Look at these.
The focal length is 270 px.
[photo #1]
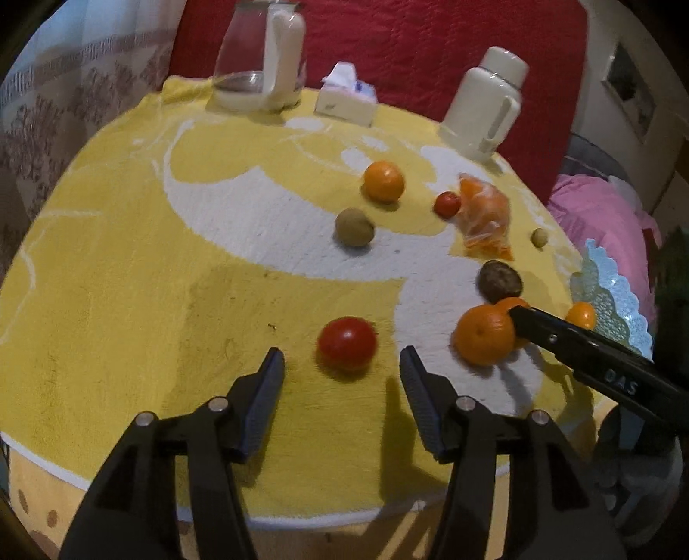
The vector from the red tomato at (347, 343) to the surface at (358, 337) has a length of 0.6cm.
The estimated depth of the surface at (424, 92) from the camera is 73.3cm.
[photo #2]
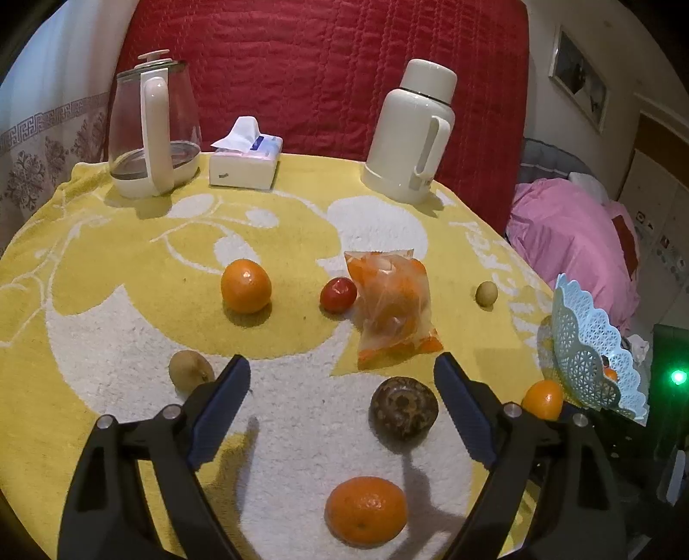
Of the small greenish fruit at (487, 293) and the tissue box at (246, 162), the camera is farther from the tissue box.
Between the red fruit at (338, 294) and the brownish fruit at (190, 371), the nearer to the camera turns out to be the brownish fruit.
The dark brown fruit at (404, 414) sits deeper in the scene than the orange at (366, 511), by 5.1cm.
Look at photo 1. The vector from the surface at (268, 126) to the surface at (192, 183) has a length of 14.6cm.
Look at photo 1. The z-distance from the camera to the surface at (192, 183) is 19.0cm.
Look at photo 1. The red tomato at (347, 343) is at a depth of 11.9cm.
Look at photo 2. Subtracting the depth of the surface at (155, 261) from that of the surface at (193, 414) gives -13.0cm.
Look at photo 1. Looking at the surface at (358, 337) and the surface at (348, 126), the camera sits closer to the surface at (358, 337).
